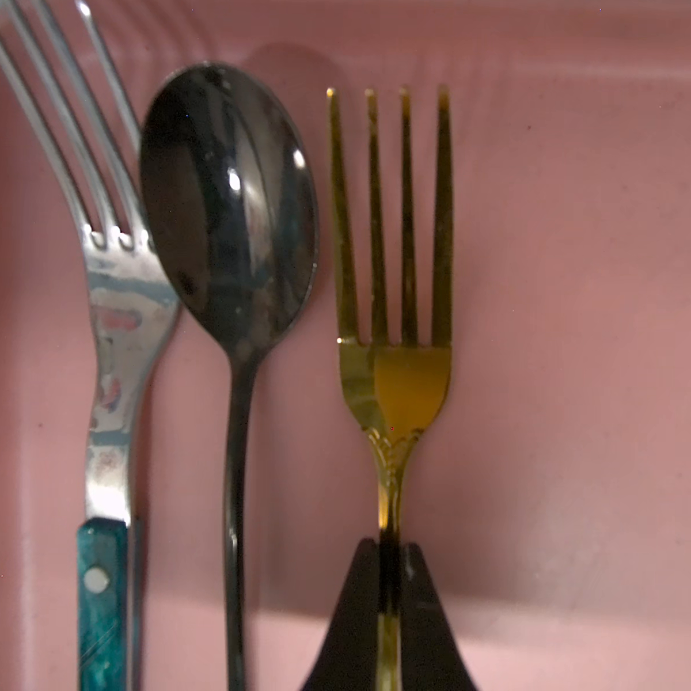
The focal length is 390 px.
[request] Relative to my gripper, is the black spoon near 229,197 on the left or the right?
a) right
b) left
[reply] b
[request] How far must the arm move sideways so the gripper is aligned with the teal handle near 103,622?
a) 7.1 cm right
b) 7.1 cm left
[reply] b
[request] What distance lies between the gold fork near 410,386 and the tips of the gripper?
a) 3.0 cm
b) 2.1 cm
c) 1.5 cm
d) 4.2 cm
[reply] d
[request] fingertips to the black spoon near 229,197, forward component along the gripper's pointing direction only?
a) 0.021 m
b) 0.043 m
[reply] a
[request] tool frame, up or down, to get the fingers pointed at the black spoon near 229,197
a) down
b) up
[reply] b
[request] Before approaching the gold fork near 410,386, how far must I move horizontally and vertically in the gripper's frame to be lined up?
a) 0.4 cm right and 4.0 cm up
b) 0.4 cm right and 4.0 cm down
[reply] a
